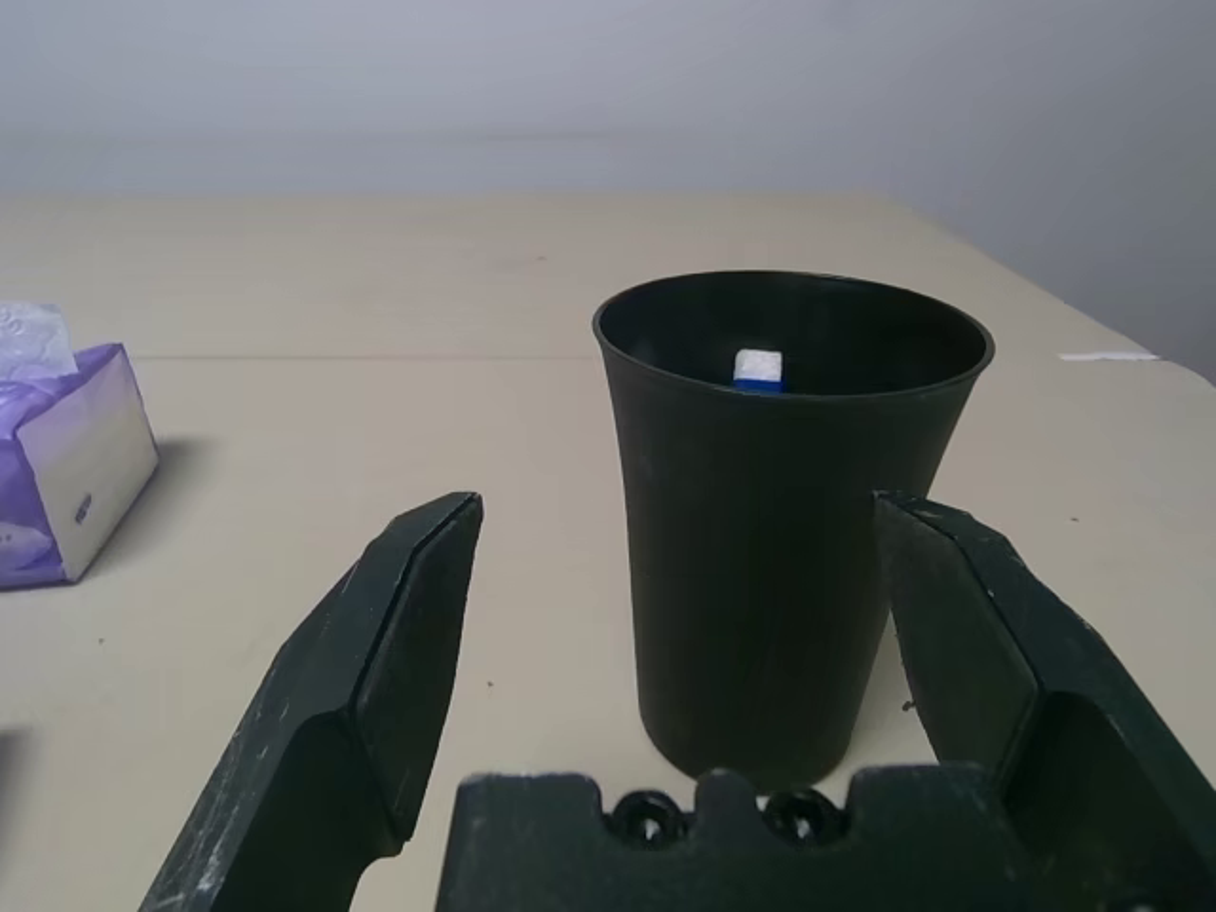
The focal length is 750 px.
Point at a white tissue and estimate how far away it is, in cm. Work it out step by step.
Location: (35, 346)
Endpoints: (38, 304), (38, 379)
Apparent size = 379 - 304 = 75 px
Actual size ≈ 2.8 cm
Depth = focal length · actual size / apparent size = 750 · 2.8 / 75 = 28.0 cm
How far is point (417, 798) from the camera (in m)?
0.094
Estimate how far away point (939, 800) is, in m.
0.063
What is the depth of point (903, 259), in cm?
71.1
